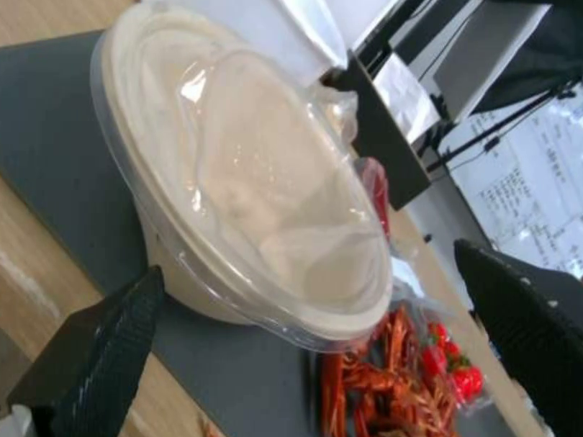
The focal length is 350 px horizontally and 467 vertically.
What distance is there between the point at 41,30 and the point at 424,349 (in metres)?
0.386

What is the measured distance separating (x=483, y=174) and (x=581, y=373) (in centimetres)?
284.7

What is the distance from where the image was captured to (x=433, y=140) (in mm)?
1980

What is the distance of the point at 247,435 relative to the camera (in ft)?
0.563

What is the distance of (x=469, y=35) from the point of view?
1396 millimetres

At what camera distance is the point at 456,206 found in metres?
2.917

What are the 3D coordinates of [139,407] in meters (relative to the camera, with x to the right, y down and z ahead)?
(-0.062, 0.058, 0.139)

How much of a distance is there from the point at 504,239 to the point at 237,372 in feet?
9.939

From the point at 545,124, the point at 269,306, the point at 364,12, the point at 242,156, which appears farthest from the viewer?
the point at 545,124

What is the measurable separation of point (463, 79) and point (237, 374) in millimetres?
1344

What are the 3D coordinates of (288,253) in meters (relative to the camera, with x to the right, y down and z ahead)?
(-0.002, 0.015, 0.195)

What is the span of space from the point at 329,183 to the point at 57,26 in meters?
0.179

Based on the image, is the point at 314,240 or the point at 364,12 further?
the point at 364,12

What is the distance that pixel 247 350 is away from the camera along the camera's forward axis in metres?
0.197

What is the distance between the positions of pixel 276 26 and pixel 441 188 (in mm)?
2907

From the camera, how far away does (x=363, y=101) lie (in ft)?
2.016

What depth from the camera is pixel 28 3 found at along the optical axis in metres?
0.192

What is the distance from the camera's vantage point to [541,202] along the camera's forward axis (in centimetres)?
257.5

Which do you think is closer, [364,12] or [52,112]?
[52,112]

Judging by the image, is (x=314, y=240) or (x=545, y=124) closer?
(x=314, y=240)

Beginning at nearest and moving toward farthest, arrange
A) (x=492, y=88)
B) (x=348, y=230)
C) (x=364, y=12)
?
1. (x=348, y=230)
2. (x=364, y=12)
3. (x=492, y=88)

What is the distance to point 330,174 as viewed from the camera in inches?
9.25

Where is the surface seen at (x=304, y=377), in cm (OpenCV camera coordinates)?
(0.9, 7.8, 22.6)
